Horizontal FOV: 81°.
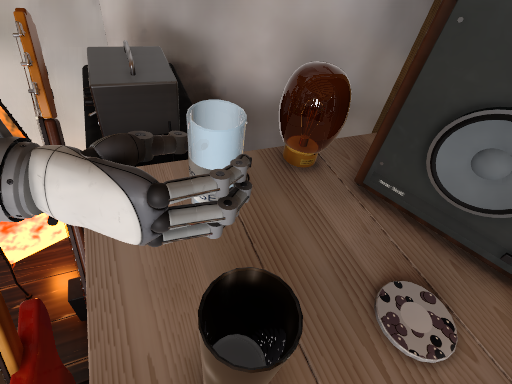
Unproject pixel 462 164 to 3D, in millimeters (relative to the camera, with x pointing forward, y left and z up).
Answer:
(439, -302, 40)

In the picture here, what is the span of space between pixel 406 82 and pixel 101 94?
21.78 inches

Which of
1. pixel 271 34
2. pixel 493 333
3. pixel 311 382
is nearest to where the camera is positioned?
pixel 311 382

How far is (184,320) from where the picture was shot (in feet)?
1.22

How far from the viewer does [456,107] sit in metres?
0.42

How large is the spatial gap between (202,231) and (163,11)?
0.94 m

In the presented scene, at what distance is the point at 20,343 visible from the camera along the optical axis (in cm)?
62.0

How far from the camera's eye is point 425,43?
41.7cm

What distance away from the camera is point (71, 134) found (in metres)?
1.20

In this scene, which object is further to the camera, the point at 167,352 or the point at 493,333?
the point at 493,333

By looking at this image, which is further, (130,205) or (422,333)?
(422,333)

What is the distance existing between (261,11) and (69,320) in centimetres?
124.2

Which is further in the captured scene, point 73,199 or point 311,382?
point 311,382

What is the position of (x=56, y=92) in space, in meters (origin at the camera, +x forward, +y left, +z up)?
(1.071, 0.711, 0.355)

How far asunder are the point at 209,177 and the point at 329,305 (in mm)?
282

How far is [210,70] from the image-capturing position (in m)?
1.04

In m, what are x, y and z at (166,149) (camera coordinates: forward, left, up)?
(0.284, 0.085, 0.040)

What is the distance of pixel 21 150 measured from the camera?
0.713ft

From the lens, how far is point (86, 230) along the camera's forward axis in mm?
445

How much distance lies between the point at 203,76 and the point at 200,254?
80.4 cm

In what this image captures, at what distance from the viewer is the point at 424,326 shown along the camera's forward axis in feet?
1.31

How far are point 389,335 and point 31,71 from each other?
660 millimetres

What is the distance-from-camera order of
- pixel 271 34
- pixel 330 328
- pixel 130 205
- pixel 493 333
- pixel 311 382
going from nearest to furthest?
pixel 130 205, pixel 311 382, pixel 330 328, pixel 493 333, pixel 271 34
